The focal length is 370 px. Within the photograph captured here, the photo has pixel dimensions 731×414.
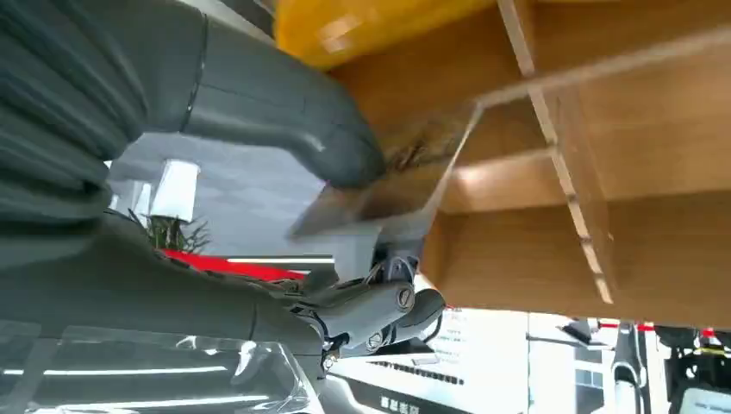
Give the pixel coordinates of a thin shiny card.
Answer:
(384, 203)

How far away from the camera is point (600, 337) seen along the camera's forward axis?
136.61 inches

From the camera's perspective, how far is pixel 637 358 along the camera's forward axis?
159.8cm

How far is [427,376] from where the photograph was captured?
6101 millimetres
